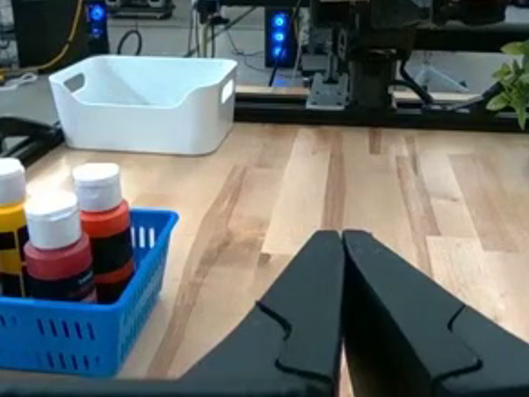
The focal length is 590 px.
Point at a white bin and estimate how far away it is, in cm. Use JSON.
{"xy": [147, 89], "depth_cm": 77.1}
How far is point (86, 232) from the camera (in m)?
0.343
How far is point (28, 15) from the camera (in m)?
4.363
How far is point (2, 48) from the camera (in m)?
4.713
